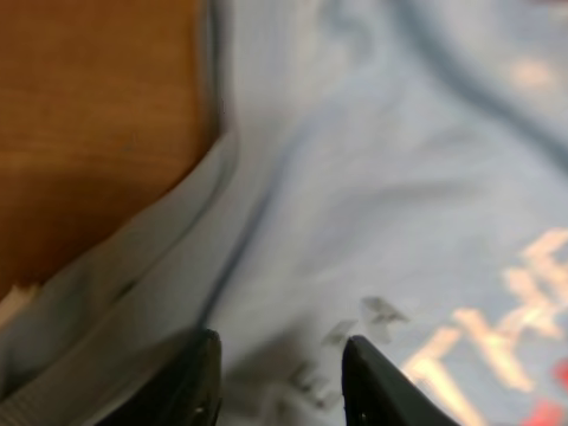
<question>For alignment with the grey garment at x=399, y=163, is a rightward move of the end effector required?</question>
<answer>yes</answer>
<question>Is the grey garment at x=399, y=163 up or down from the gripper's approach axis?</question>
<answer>up</answer>
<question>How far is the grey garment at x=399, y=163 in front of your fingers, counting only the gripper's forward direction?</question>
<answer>6.4 centimeters</answer>
